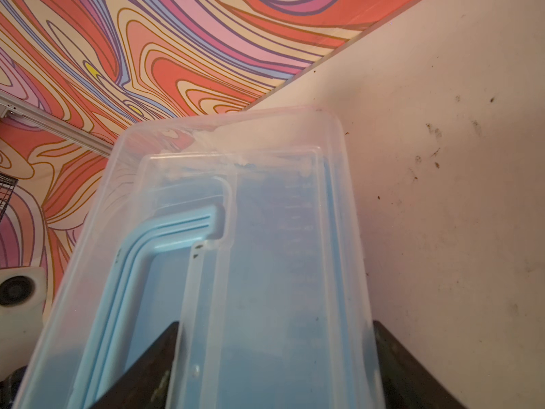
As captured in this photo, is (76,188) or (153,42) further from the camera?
(76,188)

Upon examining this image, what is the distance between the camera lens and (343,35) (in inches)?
12.71

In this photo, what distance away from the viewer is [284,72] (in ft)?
1.291

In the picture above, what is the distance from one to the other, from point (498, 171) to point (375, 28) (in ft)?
0.728

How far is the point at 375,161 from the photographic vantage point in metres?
0.215

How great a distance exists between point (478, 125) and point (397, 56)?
0.385ft

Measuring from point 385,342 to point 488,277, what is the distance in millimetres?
109

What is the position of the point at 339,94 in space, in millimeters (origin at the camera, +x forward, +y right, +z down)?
(279, 81, -126)

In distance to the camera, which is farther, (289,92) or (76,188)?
(76,188)

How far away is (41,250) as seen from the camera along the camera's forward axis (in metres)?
0.630

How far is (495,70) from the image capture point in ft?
0.569

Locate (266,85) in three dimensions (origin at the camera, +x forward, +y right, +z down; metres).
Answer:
(0.424, -0.012, -0.207)

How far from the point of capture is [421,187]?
0.592 ft

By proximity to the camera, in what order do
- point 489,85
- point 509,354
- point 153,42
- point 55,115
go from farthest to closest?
point 55,115 > point 153,42 > point 489,85 > point 509,354

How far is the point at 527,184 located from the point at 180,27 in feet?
1.484

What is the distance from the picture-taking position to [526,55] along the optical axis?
16.4 cm

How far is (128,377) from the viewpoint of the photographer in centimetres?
6.7
